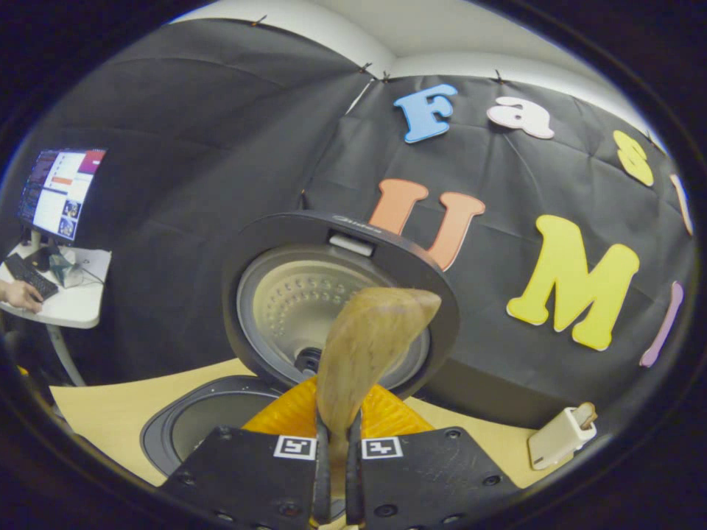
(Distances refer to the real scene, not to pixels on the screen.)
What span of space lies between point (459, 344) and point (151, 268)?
102.3 cm

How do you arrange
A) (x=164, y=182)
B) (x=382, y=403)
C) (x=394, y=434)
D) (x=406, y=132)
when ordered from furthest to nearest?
1. (x=406, y=132)
2. (x=164, y=182)
3. (x=382, y=403)
4. (x=394, y=434)

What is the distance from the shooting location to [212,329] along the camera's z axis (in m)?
0.809

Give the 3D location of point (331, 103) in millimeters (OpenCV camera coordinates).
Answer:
(-73, -805, 828)

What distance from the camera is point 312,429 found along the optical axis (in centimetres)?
7.7

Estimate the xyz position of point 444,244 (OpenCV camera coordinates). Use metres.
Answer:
(0.252, -0.068, 0.637)

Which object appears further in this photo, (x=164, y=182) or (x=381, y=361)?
(x=164, y=182)

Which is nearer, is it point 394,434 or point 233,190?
point 394,434

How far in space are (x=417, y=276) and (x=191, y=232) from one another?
82.0 cm

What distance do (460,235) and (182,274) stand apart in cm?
91.5

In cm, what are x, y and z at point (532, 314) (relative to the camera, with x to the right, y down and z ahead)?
(44.8, 12.4, 46.8)

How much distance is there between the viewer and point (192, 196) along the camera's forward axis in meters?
0.661

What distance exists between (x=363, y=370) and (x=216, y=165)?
881 millimetres

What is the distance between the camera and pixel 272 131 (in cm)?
74.1

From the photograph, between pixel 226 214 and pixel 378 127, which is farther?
pixel 378 127

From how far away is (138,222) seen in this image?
1.945ft

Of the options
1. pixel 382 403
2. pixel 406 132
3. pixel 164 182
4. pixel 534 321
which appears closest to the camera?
pixel 382 403

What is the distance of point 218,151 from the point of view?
66.2cm

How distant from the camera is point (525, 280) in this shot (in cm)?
49.9

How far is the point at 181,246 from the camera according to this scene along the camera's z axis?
680 mm

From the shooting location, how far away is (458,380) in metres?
0.525

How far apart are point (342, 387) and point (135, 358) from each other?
1170 millimetres

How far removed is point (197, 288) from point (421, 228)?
79.6cm
